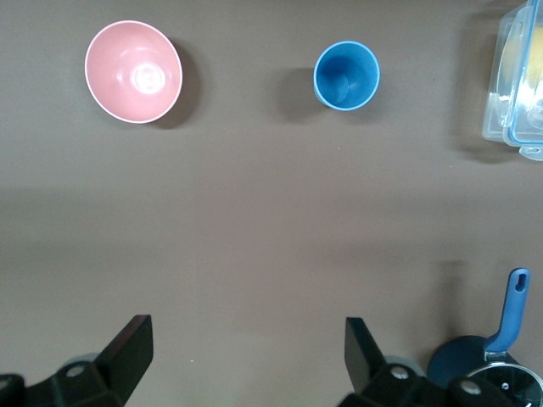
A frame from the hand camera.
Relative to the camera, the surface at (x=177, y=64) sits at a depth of 0.461 m.
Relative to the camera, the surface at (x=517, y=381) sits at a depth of 0.550 m.
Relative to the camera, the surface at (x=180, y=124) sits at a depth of 0.526 m.
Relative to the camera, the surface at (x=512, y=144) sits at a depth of 0.467 m.
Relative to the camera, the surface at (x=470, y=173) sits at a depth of 0.545 m.
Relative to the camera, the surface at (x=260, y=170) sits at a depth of 0.543 m.
